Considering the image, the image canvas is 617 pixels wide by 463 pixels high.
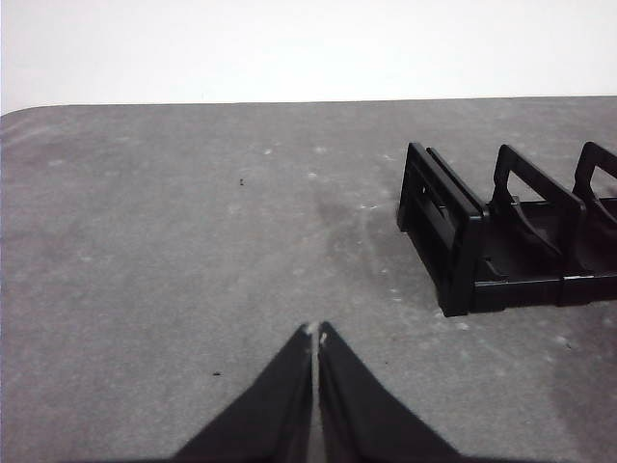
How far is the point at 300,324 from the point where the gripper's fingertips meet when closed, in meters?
0.171

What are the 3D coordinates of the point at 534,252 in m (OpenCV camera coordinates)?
(0.170, 0.016, 0.341)

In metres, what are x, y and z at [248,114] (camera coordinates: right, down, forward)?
(-0.102, -0.177, 0.658)

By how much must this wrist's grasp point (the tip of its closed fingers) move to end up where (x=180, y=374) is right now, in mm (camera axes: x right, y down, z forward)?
(-80, 53, 132)

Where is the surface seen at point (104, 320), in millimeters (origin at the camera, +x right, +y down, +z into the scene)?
(-140, 59, 292)

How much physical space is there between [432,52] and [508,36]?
12.1 cm

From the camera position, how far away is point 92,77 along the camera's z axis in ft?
2.222

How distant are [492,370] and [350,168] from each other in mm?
291

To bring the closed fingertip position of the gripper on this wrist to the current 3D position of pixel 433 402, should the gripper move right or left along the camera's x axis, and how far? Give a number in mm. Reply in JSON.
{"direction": "right", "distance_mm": 64}

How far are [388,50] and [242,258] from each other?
487 millimetres

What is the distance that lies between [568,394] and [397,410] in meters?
0.220

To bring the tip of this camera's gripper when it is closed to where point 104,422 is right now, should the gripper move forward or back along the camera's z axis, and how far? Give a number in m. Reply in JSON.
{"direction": "forward", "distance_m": 0.106}

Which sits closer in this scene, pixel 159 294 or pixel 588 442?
pixel 588 442

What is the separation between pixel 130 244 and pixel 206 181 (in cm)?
12.5

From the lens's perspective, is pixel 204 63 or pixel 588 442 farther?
pixel 204 63

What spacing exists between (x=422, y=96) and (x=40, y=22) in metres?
0.590

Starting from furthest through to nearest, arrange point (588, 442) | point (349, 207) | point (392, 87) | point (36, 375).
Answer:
point (392, 87)
point (349, 207)
point (36, 375)
point (588, 442)

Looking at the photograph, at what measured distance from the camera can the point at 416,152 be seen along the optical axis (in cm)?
34.6

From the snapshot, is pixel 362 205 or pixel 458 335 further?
pixel 362 205

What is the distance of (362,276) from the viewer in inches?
13.17

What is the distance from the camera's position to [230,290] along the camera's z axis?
0.318 m

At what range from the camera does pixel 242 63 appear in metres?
0.682

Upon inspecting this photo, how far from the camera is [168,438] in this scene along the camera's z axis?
8.75 inches

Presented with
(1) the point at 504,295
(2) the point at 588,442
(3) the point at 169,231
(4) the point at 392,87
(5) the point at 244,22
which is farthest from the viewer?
(4) the point at 392,87

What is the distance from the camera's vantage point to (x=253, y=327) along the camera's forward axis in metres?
0.287

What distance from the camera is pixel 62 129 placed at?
0.595 meters

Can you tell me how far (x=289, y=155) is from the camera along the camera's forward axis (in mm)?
529
